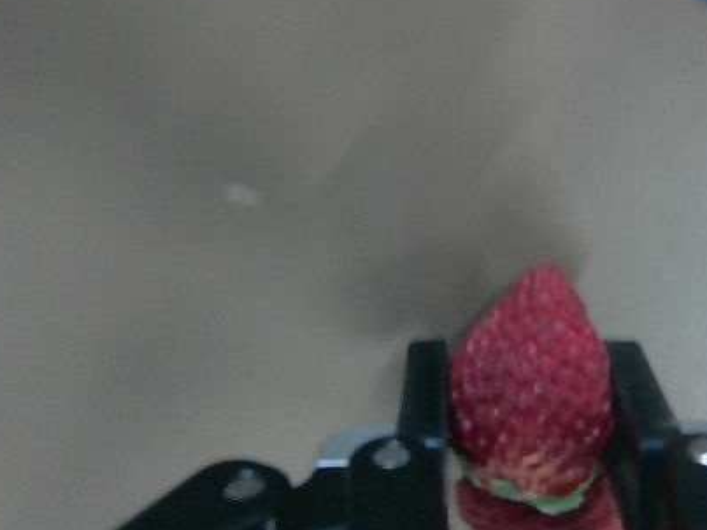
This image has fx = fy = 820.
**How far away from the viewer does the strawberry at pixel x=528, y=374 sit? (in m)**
0.132 m.

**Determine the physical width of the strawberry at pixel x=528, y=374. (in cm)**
2.6 cm.

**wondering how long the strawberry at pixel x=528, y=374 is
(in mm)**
39 mm.

